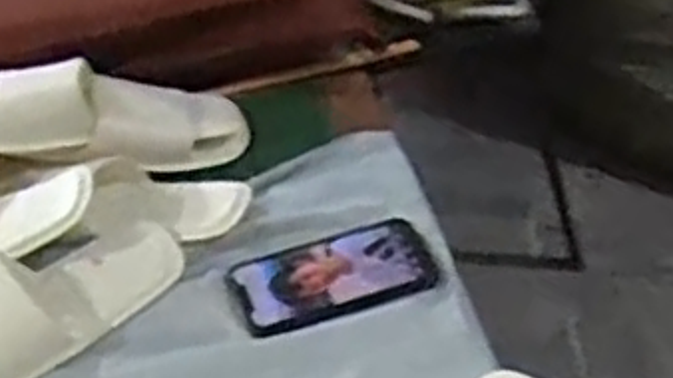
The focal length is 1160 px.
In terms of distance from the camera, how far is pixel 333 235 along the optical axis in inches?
36.48

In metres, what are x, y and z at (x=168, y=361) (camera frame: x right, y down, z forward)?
(-0.124, 0.127, 0.854)

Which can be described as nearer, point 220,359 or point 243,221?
point 220,359

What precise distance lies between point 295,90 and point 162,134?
147 mm

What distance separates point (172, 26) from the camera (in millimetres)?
1117

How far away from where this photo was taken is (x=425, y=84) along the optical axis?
179.0 cm

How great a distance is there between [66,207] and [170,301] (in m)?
0.113

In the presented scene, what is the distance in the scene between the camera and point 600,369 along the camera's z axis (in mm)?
1518

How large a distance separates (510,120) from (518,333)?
374 millimetres

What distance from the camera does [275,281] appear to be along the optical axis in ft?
2.942

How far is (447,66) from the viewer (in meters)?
1.765

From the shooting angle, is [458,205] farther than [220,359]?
Yes

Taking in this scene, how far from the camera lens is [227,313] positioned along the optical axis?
87.8cm

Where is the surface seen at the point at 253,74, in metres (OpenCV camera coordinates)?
(-0.078, -0.108, 1.092)

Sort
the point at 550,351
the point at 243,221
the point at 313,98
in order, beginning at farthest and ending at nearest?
1. the point at 550,351
2. the point at 313,98
3. the point at 243,221

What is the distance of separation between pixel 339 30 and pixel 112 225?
0.957 ft

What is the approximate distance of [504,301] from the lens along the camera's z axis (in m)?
1.603

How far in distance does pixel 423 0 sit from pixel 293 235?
0.591 metres

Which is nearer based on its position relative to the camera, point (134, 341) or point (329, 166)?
point (134, 341)

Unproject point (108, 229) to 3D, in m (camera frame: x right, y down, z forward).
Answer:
(-0.181, 0.032, 0.913)

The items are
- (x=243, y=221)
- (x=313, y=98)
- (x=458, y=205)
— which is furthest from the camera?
(x=458, y=205)

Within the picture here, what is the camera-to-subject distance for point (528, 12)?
4.626ft

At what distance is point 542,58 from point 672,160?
0.239 metres
